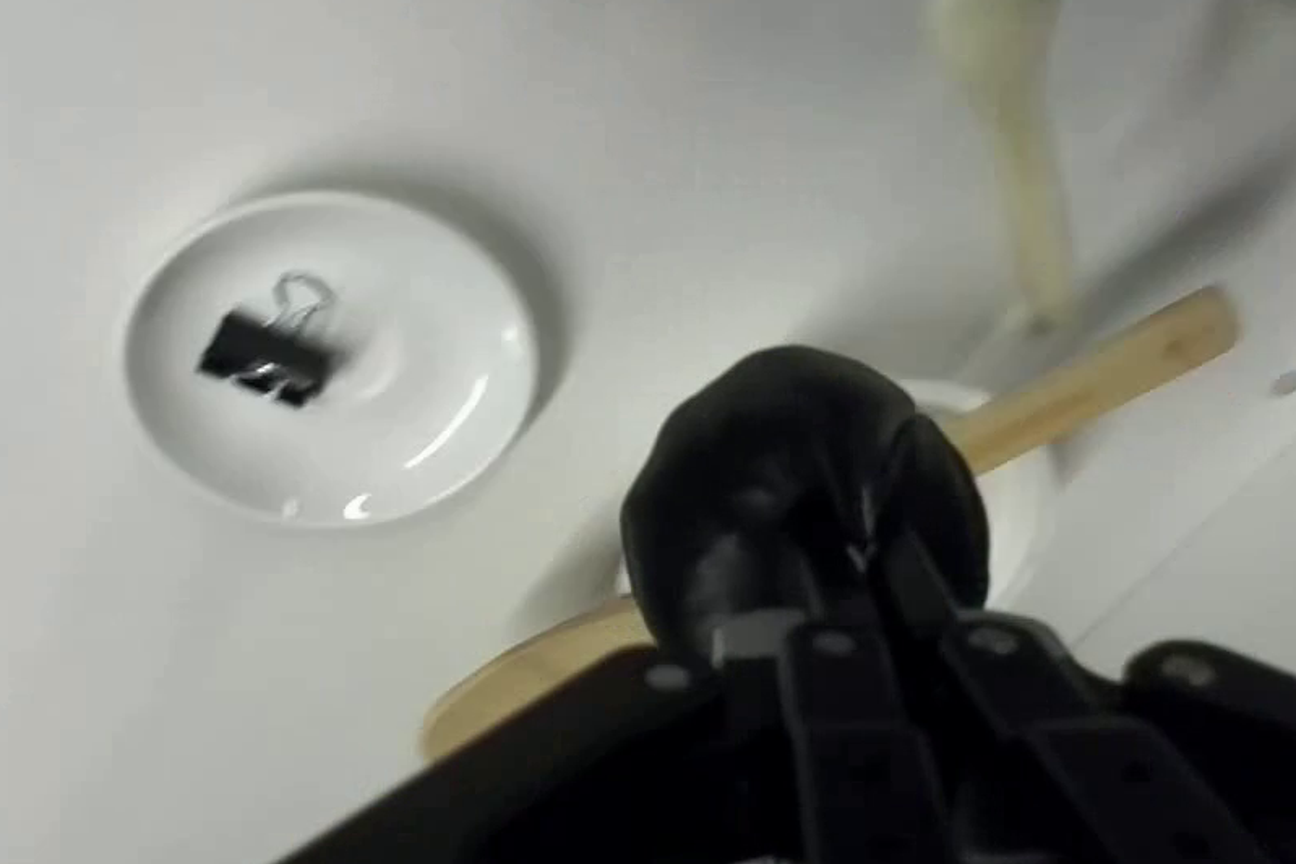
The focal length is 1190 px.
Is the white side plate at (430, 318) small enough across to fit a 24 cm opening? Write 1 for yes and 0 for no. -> 1
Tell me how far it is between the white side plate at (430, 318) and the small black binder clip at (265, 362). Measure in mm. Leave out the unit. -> 52
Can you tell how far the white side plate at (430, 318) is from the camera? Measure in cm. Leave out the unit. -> 37.5
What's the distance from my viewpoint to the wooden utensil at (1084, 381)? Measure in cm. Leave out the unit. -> 39.5
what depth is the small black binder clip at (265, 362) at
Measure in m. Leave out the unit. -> 0.364
